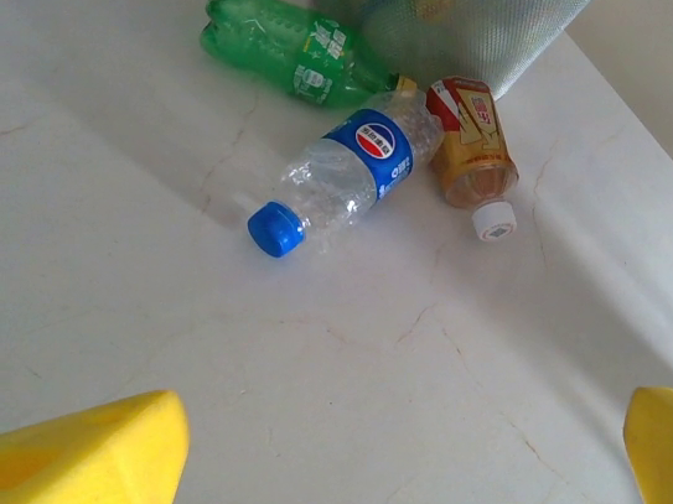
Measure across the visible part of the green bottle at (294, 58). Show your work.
Real size ~ 6.0 cm
Endpoints: (279, 89), (317, 14)
Size in pixels = sqrt((317 - 279)**2 + (89 - 14)**2) = 84 px
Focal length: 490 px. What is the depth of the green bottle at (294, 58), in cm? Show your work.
Distance = focal length * real size / size in pixels = 490 * 6.0 / 84 = 35.0 cm
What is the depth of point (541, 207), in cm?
44.0
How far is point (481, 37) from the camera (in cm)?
37.7
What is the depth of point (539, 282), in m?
0.388
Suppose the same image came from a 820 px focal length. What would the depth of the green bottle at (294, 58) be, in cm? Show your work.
Distance = focal length * real size / size in pixels = 820 * 6.0 / 84 = 58.6 cm
